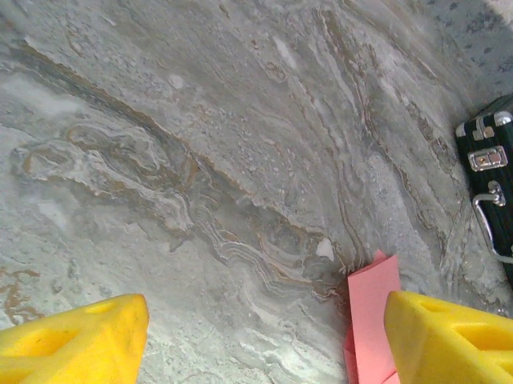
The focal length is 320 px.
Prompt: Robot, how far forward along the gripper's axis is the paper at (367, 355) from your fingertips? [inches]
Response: 4.7 in

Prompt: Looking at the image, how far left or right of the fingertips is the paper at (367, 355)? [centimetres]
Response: 9.2 cm right

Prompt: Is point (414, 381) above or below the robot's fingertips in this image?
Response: below

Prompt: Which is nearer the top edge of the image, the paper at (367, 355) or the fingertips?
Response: the fingertips

